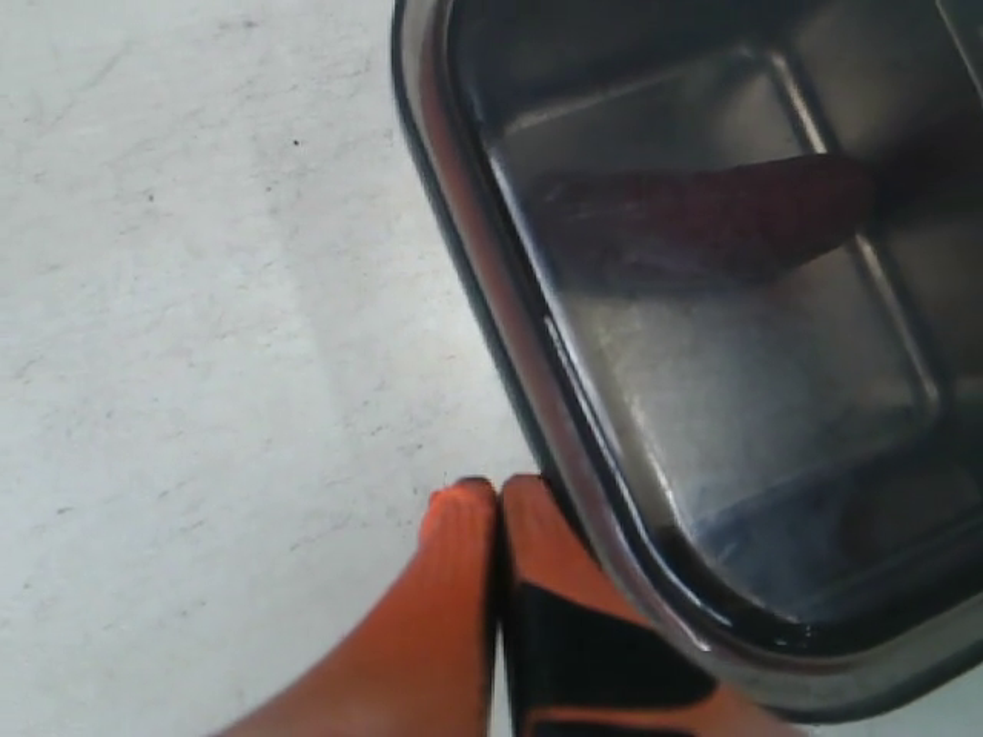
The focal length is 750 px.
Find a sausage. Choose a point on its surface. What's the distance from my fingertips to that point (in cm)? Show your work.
Where the fingertips would meet: pixel (500, 535), depth ≈ 12.0 cm
Sausage: pixel (699, 215), depth ≈ 18.4 cm
Forward = object depth − fingertip depth = 18.4 − 12.0 = 6.4 cm
Right of the fingertips ≈ 4.9 cm
Down from the fingertips ≈ -6.1 cm
Straight-line distance = √(forward² + right² + down²) = √(6.4² + 4.9² + (-6.1)²) = 10.1 cm
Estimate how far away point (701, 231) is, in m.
0.18
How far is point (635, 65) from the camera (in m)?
0.21
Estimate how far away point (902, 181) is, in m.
0.20
